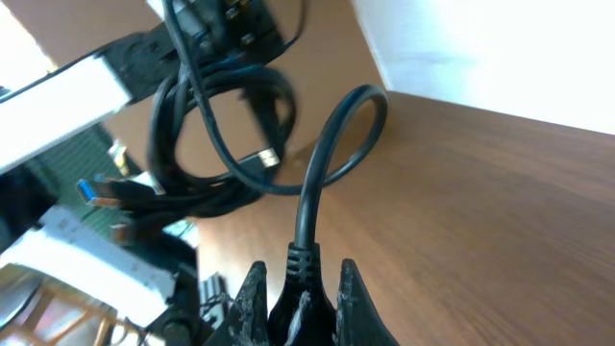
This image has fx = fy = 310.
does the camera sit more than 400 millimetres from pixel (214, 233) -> yes
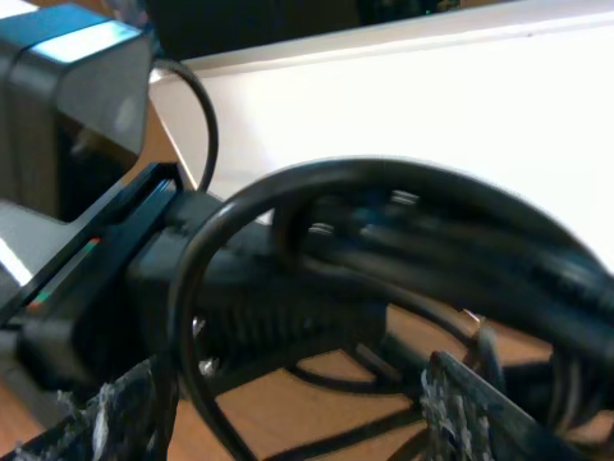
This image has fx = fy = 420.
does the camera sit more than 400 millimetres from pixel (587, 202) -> yes
